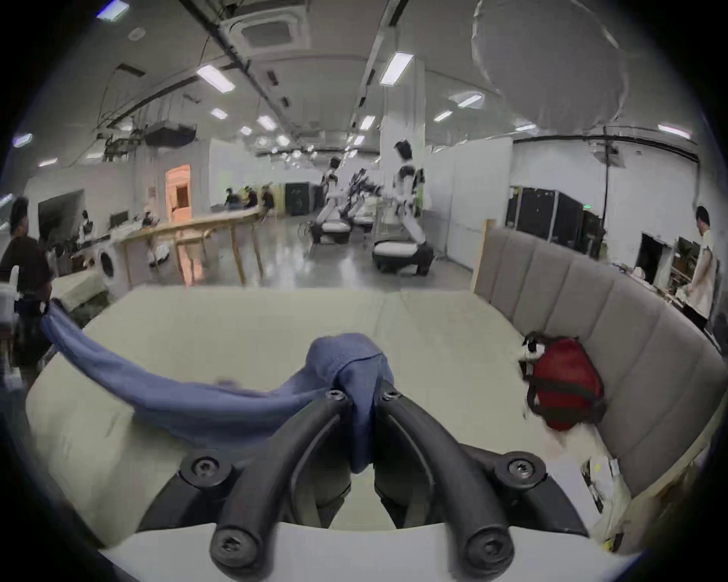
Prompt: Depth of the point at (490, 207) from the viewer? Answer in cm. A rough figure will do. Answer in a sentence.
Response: The point at (490, 207) appears at a camera distance of 214 cm.

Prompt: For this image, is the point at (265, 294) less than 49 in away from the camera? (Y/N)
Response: Y

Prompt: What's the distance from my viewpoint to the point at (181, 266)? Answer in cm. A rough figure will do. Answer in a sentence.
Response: The depth of the point at (181, 266) is 241 cm.

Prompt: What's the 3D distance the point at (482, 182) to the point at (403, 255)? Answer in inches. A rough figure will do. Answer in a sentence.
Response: The point at (482, 182) and the point at (403, 255) are 56 in apart.

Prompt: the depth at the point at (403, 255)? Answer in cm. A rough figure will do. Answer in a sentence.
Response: Seen from the camera, the point at (403, 255) lies at a depth of 229 cm.

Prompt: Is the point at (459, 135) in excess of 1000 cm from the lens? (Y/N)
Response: N

